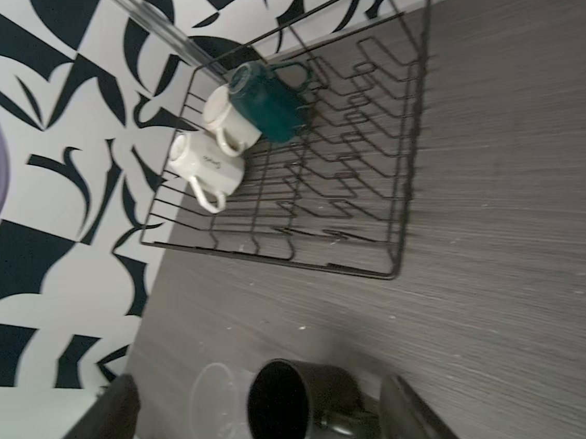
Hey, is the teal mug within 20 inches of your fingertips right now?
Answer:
yes
